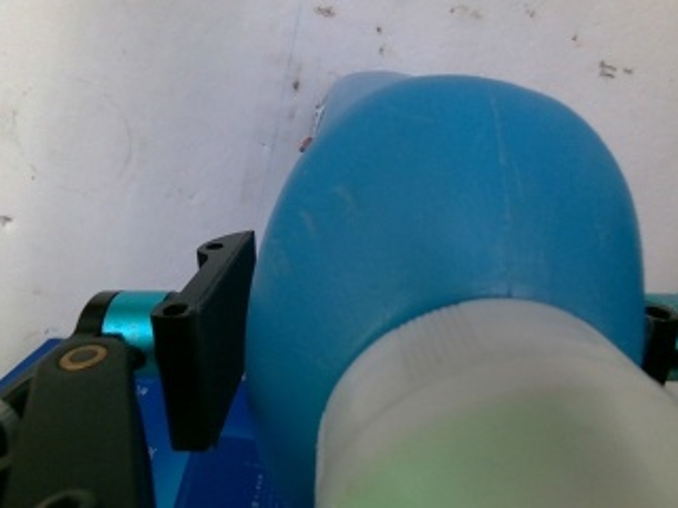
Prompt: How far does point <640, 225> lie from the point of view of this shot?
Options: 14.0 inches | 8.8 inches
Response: 8.8 inches

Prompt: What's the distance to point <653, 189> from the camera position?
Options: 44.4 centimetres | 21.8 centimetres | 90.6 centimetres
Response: 21.8 centimetres

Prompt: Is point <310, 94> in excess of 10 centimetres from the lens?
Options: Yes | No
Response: Yes

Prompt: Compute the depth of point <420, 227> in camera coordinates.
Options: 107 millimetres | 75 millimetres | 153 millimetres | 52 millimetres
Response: 75 millimetres

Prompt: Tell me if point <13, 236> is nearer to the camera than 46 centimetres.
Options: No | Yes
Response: Yes

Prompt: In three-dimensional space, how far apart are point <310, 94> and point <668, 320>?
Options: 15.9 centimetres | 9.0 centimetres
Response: 15.9 centimetres

